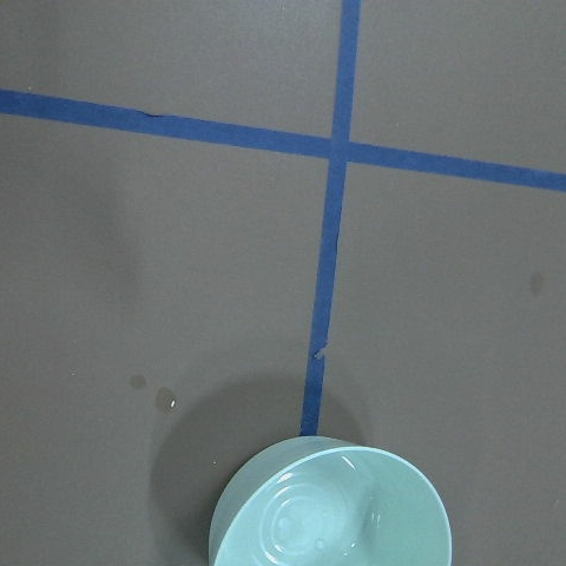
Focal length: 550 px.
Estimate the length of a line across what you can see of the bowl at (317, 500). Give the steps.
True span ≈ 10.2 cm
Edge pixels: (219, 501), (440, 501)
Span in pixels = 440 - 219 = 221 px
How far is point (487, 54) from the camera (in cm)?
29.1
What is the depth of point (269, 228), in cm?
26.9
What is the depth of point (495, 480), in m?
0.320
